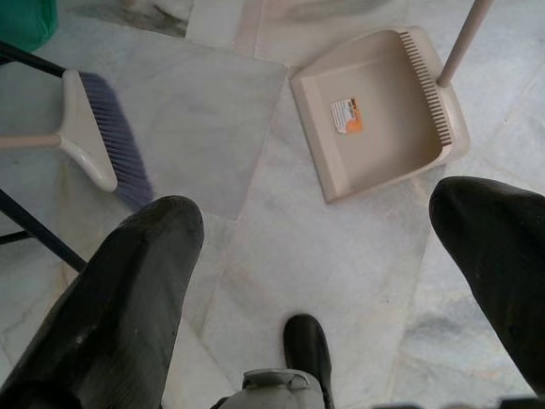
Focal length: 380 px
Which of these two is further from the camera: the spot at <422, 400>, the spot at <169, 189>?
spot at <169, 189>
Which of these two is further from the camera: the spot at <86, 231>, the spot at <409, 387>?
spot at <86, 231>
how far between the spot at <169, 189> and the spot at <79, 115>
Answer in cm.
19.3
From the camera, how far is the spot at <79, 115>? Answer in cm.
63.9
Quick one: depth of the spot at <374, 318>? Answer in cm.
62.1
